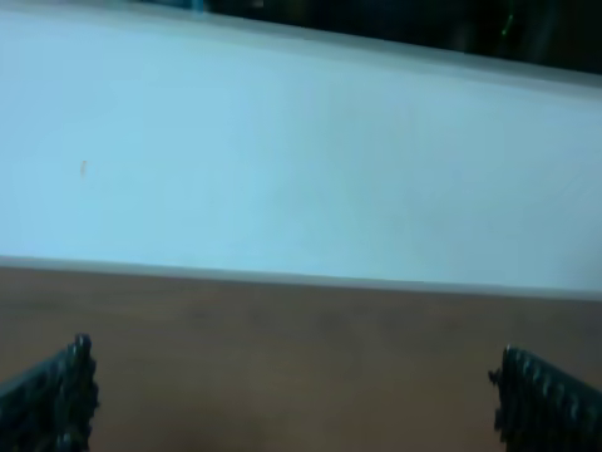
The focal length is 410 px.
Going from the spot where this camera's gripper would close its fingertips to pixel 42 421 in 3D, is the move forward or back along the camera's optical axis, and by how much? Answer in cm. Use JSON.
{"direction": "back", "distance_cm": 1.9}

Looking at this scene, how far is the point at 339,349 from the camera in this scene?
56.7 centimetres

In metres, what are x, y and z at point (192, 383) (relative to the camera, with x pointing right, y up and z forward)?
(-0.127, -0.184, 0.478)

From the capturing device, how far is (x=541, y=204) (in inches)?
27.24

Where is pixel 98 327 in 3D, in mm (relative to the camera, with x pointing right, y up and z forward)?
(-265, -132, 533)

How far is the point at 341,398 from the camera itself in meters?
0.492

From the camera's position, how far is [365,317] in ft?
2.108

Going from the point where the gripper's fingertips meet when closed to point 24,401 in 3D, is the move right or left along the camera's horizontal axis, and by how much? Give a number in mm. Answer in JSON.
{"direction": "left", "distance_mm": 49}

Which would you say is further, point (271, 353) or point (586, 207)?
point (586, 207)

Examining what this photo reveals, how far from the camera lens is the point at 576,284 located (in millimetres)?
782

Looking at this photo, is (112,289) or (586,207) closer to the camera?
(112,289)

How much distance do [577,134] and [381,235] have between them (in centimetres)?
35.2

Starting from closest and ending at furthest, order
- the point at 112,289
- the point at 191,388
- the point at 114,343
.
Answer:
the point at 191,388, the point at 114,343, the point at 112,289

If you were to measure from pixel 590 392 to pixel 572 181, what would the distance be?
74.3cm

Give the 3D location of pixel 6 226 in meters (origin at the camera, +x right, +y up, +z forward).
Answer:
(-0.433, -0.001, 0.600)

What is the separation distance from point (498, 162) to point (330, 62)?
31.6cm

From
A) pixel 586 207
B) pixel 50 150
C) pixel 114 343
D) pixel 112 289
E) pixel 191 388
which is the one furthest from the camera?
pixel 586 207

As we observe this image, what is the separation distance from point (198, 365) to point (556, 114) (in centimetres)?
63.9

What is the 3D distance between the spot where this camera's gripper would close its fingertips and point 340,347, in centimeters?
49.9

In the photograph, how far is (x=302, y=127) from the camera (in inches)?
22.92

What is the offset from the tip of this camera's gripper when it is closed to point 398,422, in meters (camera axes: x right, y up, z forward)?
(0.114, -0.196, 0.378)

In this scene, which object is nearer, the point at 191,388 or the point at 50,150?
the point at 191,388

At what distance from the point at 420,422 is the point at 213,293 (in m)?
0.343

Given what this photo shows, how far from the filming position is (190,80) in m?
0.543

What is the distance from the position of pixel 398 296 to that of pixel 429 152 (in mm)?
250

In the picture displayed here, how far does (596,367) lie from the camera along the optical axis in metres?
0.619

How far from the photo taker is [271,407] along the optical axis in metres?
0.466
